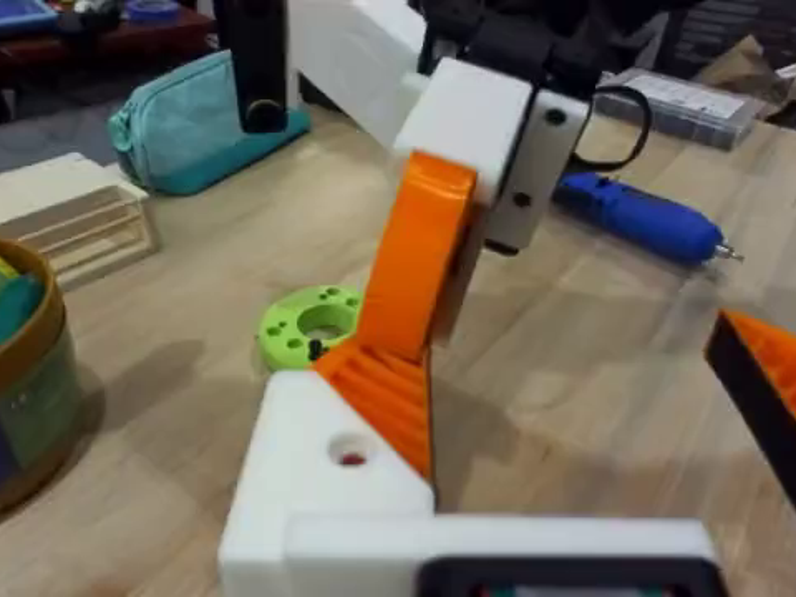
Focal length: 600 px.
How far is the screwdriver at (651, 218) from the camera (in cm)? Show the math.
True span ≈ 4.5 cm
Edge pixels: (640, 246), (660, 198)
Span in pixels = √((660 − 640)² + (246 − 198)²) = 52 px
Depth = focal length × true span / span in pixels = 600 × 4.5 / 52 = 51.9 cm
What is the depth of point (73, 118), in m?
1.380
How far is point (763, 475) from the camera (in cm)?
36.0
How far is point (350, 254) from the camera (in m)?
0.518
